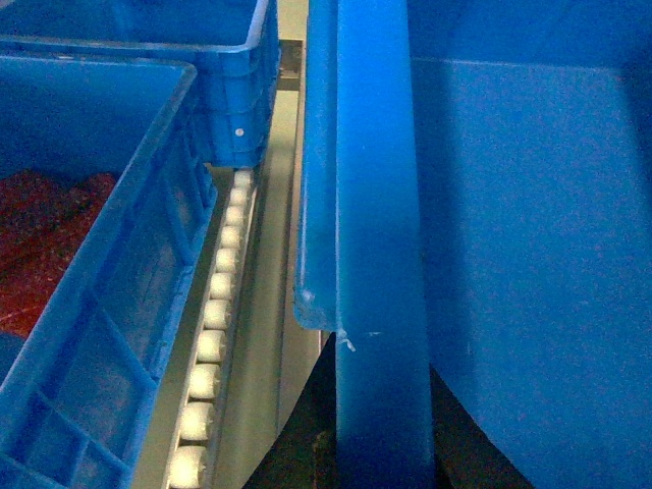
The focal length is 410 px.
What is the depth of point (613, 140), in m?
0.281
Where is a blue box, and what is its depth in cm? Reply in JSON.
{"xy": [103, 265], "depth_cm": 26.2}
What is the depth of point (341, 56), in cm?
8.4
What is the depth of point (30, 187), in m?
0.500
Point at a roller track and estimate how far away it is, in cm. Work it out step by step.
Position in the image: (209, 337)
Edge pixels: (196, 327), (234, 335)
Size in the image = √((234 - 196)² + (335 - 327)²) = 39 px
Physical size ≈ 3.9 cm
Depth = focal length · physical size / size in the image = 410 · 3.9 / 39 = 41.0 cm
